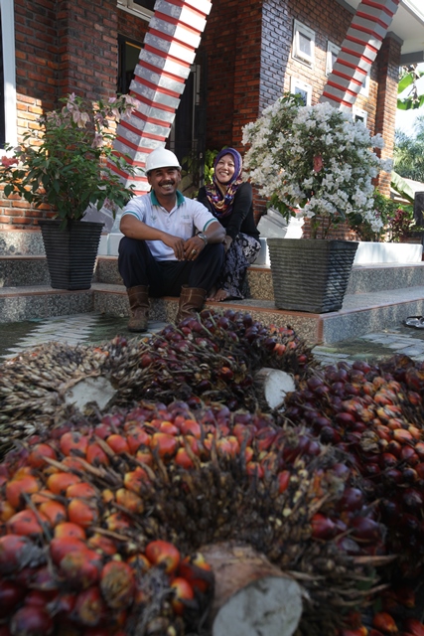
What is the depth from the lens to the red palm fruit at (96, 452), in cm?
83.1
